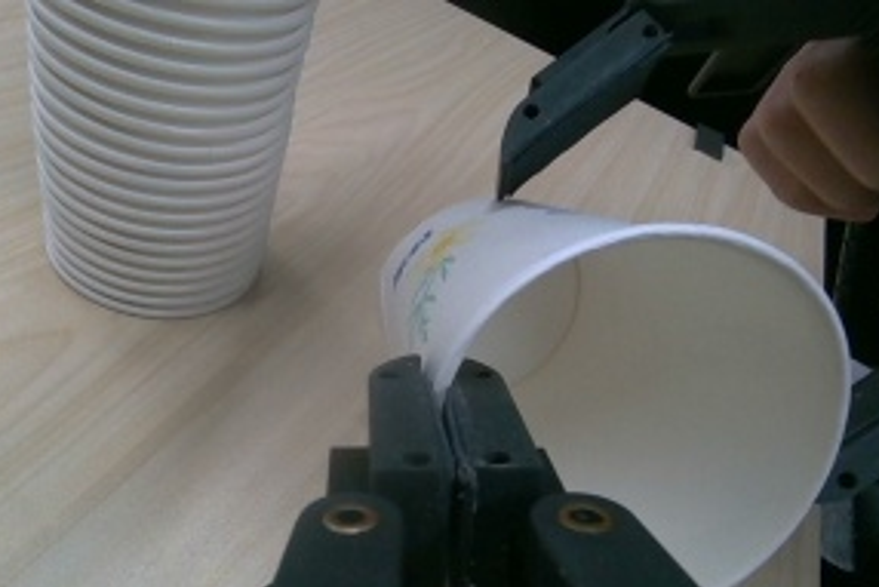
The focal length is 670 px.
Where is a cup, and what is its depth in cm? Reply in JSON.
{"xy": [164, 78], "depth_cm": 15.8}
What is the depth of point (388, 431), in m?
0.084
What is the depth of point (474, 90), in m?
0.412
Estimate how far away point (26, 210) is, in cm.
23.1
